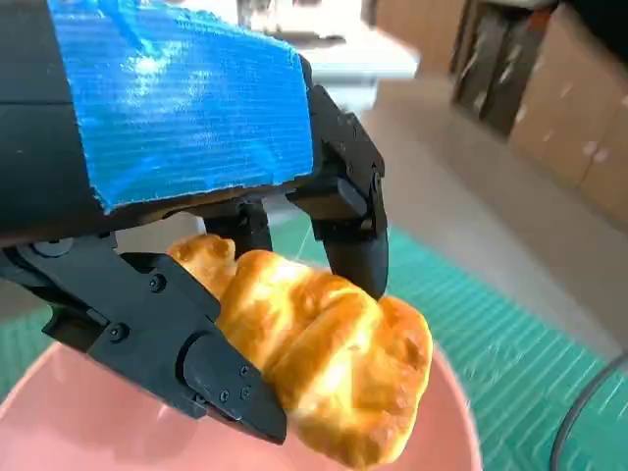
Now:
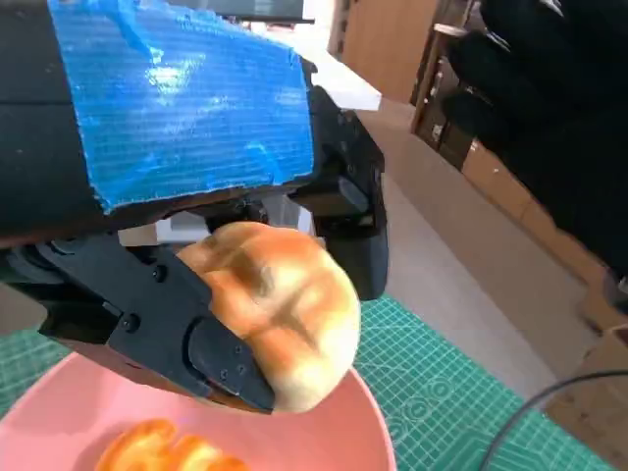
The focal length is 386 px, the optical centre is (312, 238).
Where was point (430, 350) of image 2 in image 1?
[492, 311]
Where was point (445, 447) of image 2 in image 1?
[518, 414]
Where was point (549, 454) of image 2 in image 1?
out of view
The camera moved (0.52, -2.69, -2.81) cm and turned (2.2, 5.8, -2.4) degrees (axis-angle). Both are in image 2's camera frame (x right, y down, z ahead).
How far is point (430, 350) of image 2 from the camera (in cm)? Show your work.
In image 1: (492, 311)
Lens distortion: small
Without the rotation = (492, 311) rotated by (-2.2, -5.8, 2.4) degrees = (444, 330)
Shift in y = 330 - 350 = -20 px
Pixels from centre = 330 - 238 = 92 px
Depth = (focal length × move down - pixels from centre × move ahead) / shift = (386 × (-2.69) - 92 × (-2.81)) / (-20) = (-1038.34 - (-258.52)) / (-20) = -779.82 / (-20) = 39.0 cm
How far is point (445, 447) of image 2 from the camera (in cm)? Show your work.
In image 1: (518, 414)
Lens distortion: small
Without the rotation = (518, 414) rotated by (-2.2, -5.8, 2.4) degrees = (466, 431)
Shift in x = 466 - 445 = 21 px
Pixels from centre = 466 - 312 = 154 px
Depth = (focal length × move right - pixels from centre × move ahead) / shift = (386 × 0.52 - 154 × (-2.81)) / 21 = (200.72 - (-432.74)) / 21 = 633.46 / 21 = 30.2 cm
